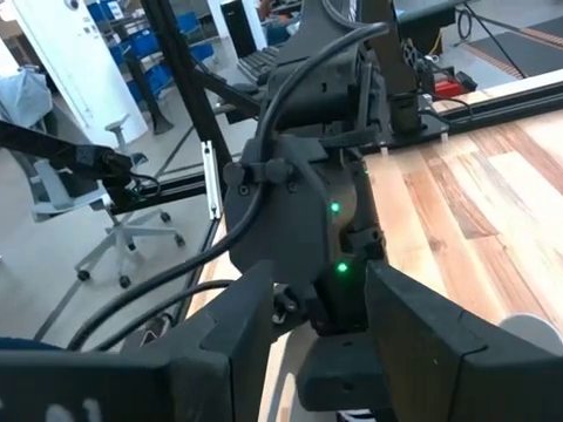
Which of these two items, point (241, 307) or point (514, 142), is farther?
point (514, 142)

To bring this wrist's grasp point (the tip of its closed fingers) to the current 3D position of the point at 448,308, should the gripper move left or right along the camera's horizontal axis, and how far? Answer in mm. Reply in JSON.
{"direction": "right", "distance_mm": 21}

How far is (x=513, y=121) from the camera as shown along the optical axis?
2.237 feet

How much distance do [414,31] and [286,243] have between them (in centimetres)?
109.1

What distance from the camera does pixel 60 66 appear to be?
366.1 cm

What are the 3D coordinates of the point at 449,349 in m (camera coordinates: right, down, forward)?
(0.027, 0.023, 0.061)

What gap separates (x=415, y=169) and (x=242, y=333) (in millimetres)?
634

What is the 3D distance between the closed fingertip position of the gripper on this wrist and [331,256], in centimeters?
8.0

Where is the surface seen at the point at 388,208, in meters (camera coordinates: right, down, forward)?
(0.164, -0.004, 0.577)

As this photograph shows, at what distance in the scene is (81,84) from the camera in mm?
3847

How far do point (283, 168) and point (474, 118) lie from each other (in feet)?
2.11

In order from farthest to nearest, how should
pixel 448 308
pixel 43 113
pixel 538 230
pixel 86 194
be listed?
pixel 86 194
pixel 43 113
pixel 538 230
pixel 448 308

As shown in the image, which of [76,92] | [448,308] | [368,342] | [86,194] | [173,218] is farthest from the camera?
[76,92]

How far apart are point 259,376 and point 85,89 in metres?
4.48

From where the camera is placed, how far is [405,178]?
63.2 centimetres

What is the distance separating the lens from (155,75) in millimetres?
4855

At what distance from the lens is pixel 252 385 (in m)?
0.08

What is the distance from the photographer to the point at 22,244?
3182 millimetres

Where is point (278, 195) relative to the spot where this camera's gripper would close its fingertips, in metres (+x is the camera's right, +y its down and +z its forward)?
(-0.013, -0.027, 0.085)

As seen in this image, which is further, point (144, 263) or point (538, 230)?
point (144, 263)

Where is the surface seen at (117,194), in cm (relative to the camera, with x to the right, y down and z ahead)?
(-36.4, -3.8, 84.6)

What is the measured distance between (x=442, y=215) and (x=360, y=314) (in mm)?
334

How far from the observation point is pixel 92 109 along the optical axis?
3.95m

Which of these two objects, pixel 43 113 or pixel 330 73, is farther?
pixel 43 113

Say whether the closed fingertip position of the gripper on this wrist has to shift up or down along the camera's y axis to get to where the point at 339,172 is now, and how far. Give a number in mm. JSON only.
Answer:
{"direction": "up", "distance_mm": 41}

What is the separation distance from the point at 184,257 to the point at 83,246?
1.02 m

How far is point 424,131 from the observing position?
70.2 cm
